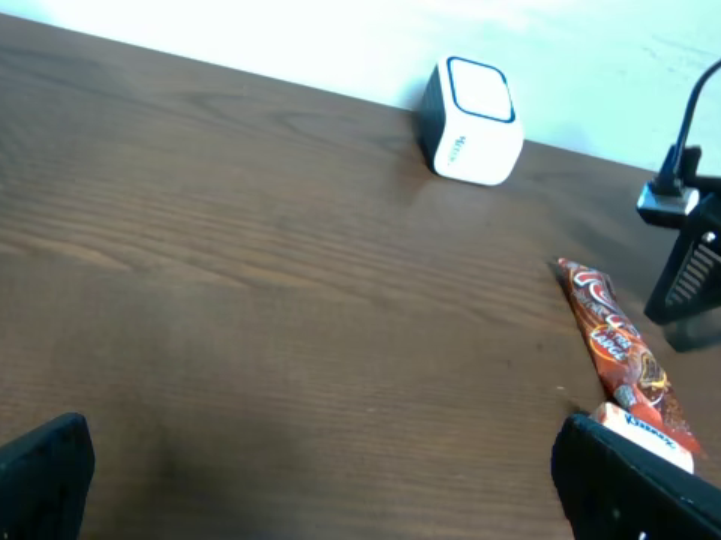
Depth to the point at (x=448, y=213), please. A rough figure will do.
about 18 inches
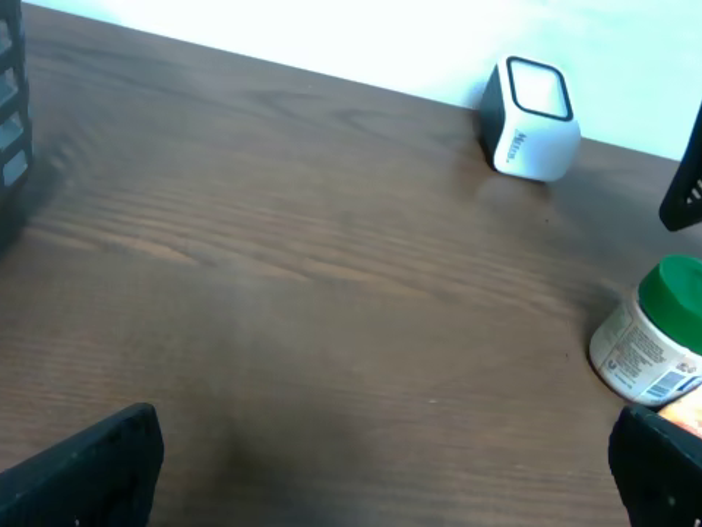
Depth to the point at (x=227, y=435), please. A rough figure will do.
about 9 inches
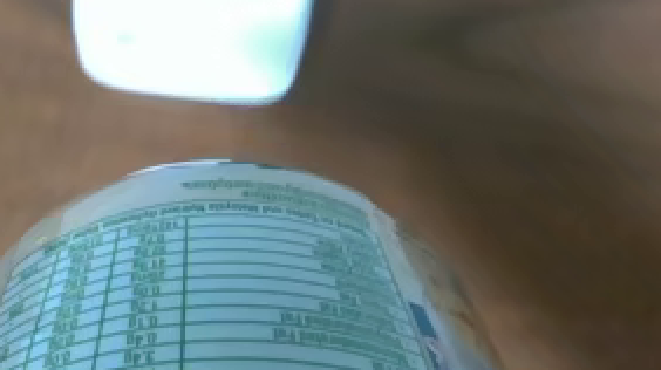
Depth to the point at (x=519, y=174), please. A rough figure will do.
about 14 inches
